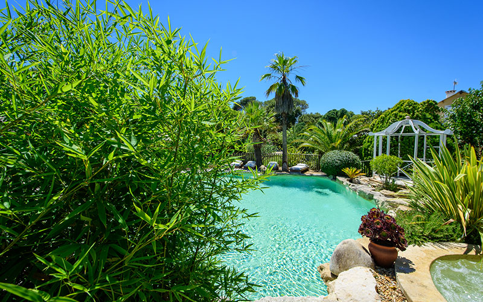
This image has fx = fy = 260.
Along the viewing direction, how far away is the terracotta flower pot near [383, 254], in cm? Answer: 369.0 centimeters
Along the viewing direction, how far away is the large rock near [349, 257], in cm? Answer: 383.4 centimeters
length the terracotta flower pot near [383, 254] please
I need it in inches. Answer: 16.8 inches
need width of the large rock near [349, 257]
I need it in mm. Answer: 579 millimeters
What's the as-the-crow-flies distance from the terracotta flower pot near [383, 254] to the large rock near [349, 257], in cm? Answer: 45.0 centimeters
